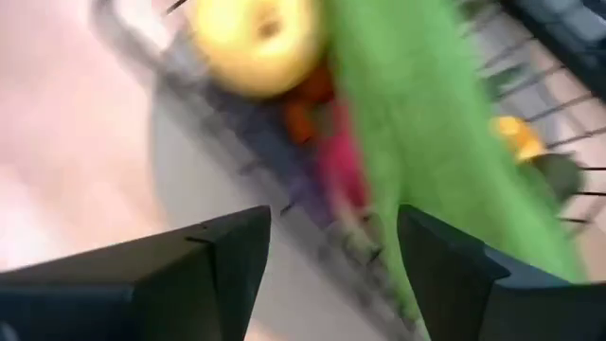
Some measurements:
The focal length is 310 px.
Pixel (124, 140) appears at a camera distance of 26 cm.
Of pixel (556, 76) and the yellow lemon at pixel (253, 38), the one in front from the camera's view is the yellow lemon at pixel (253, 38).
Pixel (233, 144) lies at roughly 26 cm from the camera.
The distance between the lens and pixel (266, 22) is 16 cm.
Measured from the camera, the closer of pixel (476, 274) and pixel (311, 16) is pixel (476, 274).
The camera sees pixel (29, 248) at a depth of 24 cm.
